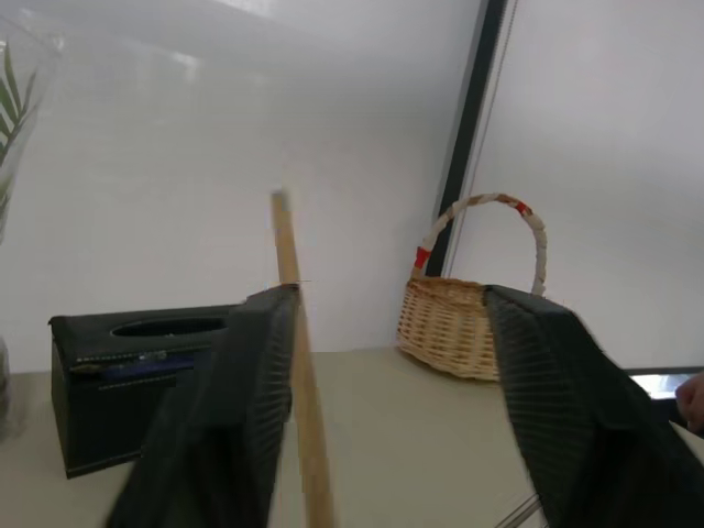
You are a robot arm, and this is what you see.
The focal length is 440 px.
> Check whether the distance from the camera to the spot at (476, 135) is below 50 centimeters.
No
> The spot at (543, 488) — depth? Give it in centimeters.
7.3 centimeters
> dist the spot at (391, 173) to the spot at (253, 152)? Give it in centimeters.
25.5 centimeters
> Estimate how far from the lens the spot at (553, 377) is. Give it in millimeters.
68 millimeters
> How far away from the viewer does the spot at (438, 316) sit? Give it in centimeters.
57.1 centimeters
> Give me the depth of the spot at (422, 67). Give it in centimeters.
74.3 centimeters
